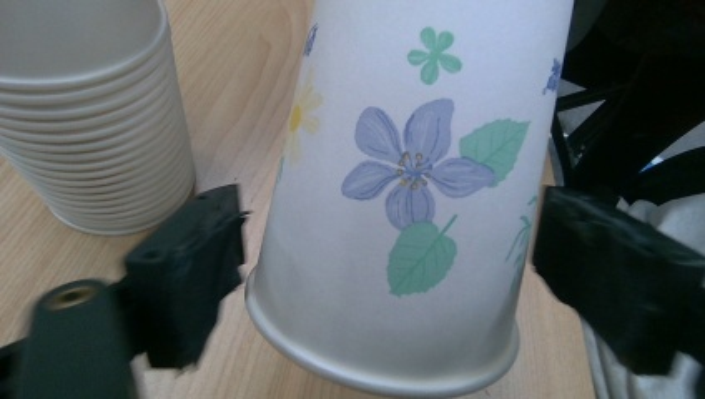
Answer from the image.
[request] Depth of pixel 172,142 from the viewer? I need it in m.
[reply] 0.162 m
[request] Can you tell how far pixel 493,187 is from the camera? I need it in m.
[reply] 0.065 m
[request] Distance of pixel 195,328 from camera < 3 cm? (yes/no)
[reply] no
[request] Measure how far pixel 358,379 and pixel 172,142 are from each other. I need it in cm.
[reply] 13.4 cm
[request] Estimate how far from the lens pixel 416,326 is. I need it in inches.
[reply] 3.1 in
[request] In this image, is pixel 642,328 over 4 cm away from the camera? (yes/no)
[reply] yes
